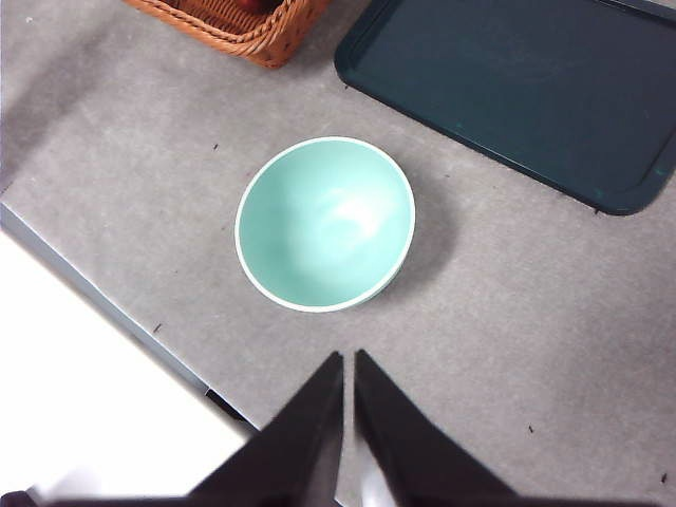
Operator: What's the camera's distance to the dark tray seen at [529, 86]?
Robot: 36.0 cm.
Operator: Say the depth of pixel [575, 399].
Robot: 29.3 cm.
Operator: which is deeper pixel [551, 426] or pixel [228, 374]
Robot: Pixel [228, 374].
